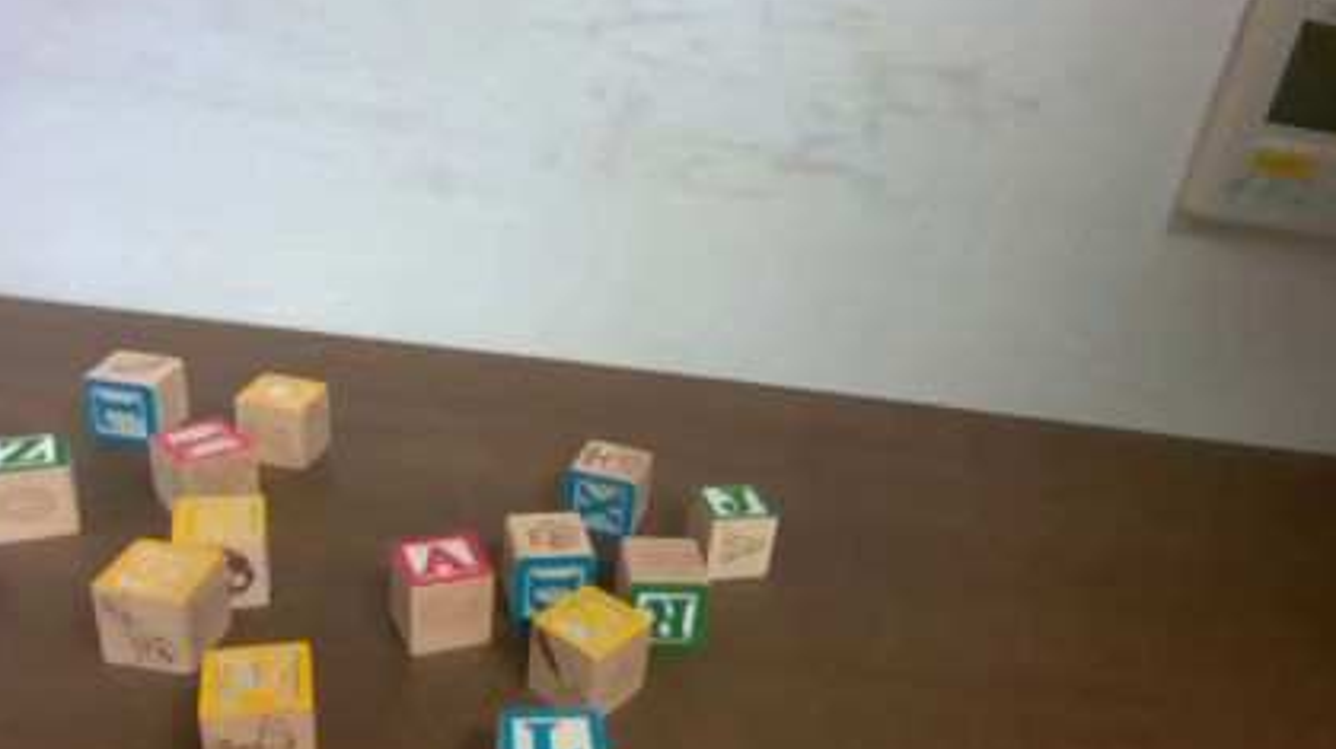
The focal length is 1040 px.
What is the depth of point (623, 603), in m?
0.365
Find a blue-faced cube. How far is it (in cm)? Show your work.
Location: (135, 387)
Edge pixels: (135, 352), (135, 444)
Size in the image = 444 - 352 = 92 px
Real size ~ 4.2 cm
Distance from the camera = focal length * real size / size in the image = 1040 * 4.2 / 92 = 47.5 cm
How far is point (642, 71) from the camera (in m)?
0.561
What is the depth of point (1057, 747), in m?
0.385
